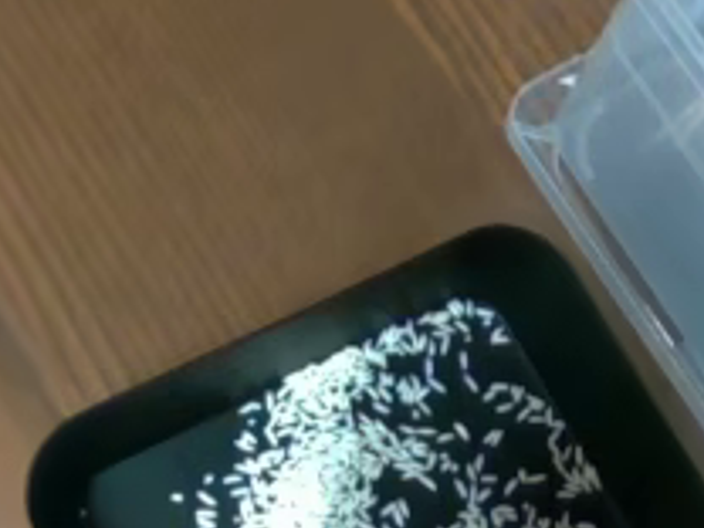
camera proximity the point at (431, 130) vs the point at (289, 319) = the point at (289, 319)
d(the point at (671, 38), the point at (252, 164)) = 14.5 centimeters
depth of the point at (671, 38) = 33.1 centimeters
camera depth of the point at (252, 164) = 39.3 centimeters
the point at (235, 218) z distance from camera = 38.3 centimeters
depth of the point at (702, 380) = 39.2 centimeters
lens-to-point at (692, 187) distance = 36.3 centimeters
